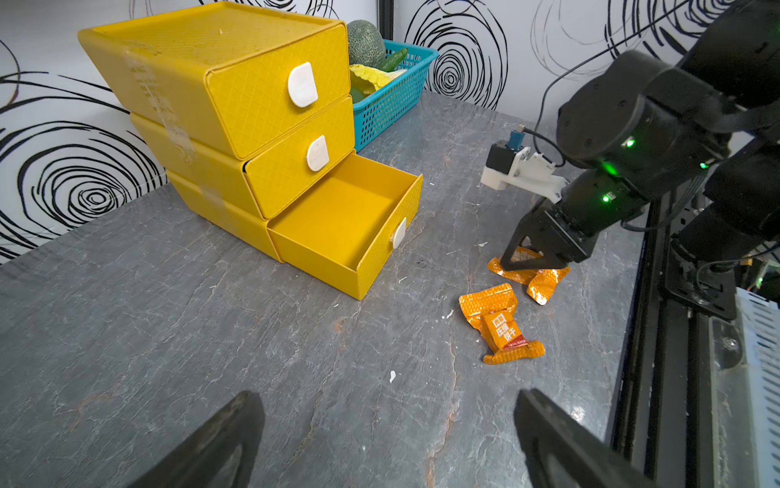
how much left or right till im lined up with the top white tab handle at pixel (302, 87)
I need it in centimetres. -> 9 cm to the left
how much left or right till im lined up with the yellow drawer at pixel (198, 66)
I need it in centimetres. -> 15 cm to the left
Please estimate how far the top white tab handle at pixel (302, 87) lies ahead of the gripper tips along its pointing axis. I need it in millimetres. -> 259 mm
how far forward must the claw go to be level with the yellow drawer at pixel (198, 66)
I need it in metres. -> 0.19 m
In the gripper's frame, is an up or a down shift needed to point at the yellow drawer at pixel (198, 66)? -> up
